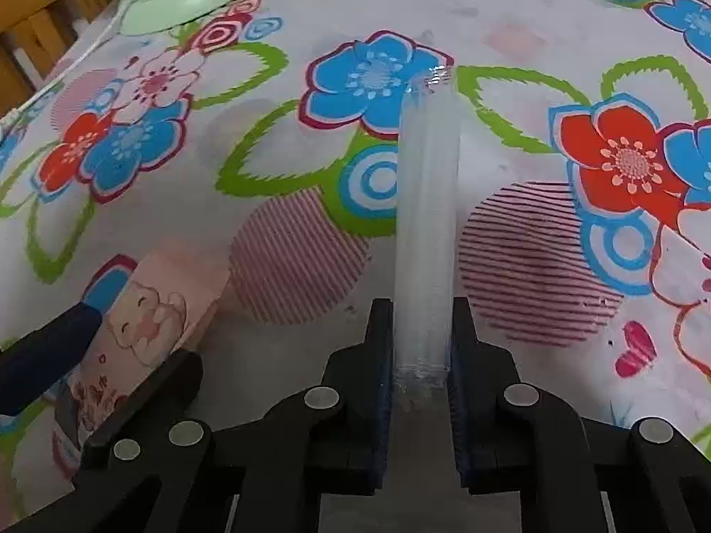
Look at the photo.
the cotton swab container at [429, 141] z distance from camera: 12.2 cm
